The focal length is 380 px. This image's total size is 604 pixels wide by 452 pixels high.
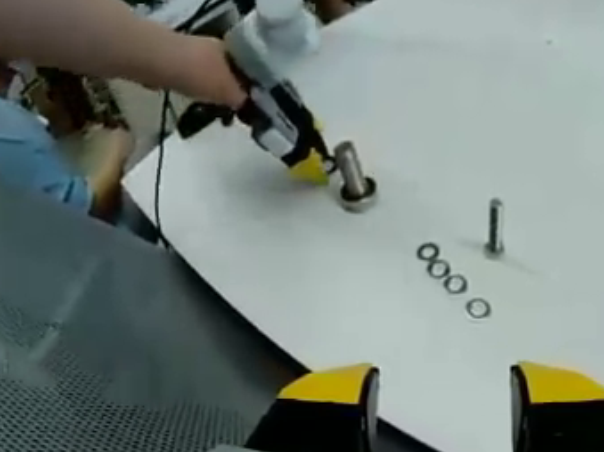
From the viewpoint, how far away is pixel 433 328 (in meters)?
0.26

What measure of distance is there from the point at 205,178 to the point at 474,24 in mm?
543

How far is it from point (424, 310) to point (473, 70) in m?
0.38

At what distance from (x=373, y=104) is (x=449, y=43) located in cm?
21.3

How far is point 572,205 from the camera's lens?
0.887ft

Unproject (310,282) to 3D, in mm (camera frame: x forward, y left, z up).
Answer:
(330, -7, -49)

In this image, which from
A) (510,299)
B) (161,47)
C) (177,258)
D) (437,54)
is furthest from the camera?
(437,54)

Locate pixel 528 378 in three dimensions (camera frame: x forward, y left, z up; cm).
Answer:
(8.3, -5.8, -4.4)

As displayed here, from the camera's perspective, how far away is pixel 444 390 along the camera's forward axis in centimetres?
22.7

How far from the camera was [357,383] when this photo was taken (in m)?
0.10

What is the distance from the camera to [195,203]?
475 millimetres

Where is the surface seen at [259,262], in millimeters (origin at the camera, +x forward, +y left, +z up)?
(367, 43, -35)

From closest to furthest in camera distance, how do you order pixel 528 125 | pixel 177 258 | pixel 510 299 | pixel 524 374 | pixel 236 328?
pixel 524 374
pixel 510 299
pixel 236 328
pixel 528 125
pixel 177 258

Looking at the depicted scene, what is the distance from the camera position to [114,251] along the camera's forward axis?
374mm

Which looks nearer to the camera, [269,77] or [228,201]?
[269,77]

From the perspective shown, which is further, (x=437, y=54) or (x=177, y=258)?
(x=437, y=54)

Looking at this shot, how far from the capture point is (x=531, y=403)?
0.241 feet

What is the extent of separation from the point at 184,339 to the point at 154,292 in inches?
2.79

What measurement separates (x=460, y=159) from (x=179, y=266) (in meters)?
0.33

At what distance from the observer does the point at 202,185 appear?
19.53 inches

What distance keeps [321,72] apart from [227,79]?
0.33 m

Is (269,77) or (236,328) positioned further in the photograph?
(236,328)

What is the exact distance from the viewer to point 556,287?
23.5 centimetres
